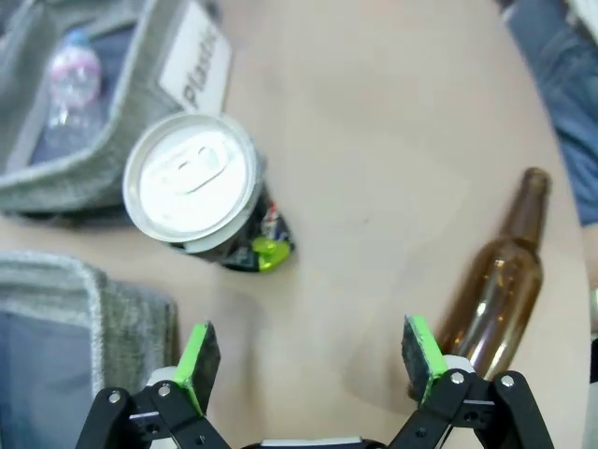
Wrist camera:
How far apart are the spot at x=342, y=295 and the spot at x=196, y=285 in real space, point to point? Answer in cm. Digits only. 10.4
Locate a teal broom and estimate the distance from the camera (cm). not in the image
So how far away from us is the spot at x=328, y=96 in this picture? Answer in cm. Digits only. 28.7
